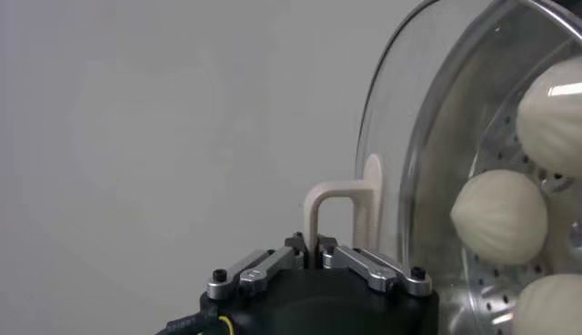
How far is pixel (125, 277) from me, looking through this camera? No need to be exact. Answer: 541 millimeters
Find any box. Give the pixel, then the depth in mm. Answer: can't see any box
